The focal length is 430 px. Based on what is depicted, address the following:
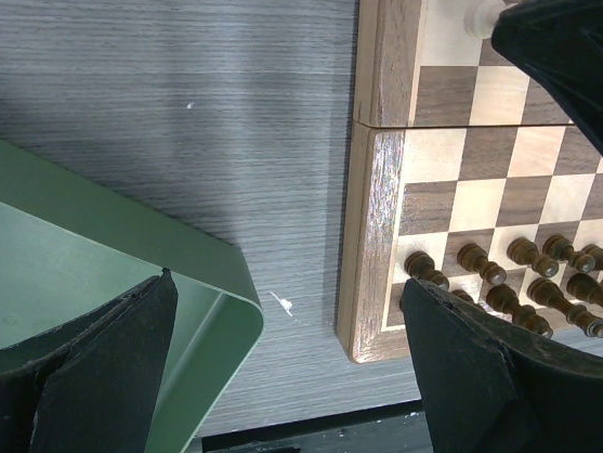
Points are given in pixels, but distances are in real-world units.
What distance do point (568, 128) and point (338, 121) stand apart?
0.125 m

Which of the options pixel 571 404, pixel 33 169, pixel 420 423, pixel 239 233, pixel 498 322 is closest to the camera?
pixel 571 404

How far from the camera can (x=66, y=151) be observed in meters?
0.196

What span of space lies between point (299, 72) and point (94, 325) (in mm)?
156

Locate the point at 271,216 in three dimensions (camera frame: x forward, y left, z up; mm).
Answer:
(234, 17, 6)

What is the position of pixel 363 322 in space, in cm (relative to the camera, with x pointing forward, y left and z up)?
(24.7, -3.6, -5.6)

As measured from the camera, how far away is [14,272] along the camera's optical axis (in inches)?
8.33

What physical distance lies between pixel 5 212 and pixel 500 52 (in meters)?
0.226

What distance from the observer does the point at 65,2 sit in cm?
17.4

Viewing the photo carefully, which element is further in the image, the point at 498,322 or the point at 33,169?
the point at 33,169

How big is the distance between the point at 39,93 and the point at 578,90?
211 millimetres

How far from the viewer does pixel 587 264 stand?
24.2 centimetres

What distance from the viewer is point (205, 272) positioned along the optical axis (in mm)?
181

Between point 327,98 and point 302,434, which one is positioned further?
point 302,434

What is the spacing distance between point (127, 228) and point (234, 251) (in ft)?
0.201

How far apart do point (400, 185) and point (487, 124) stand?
0.054 meters

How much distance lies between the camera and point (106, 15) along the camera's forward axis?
0.588 ft

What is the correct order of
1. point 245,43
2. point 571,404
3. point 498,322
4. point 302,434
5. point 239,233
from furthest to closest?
point 302,434 > point 239,233 > point 245,43 > point 498,322 > point 571,404

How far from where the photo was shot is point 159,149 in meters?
0.206

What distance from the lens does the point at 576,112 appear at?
141mm

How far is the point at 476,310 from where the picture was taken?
107mm

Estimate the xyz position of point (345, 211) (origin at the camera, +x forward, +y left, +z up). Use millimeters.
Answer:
(244, -25, 8)

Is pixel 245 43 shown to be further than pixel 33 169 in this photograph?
Yes
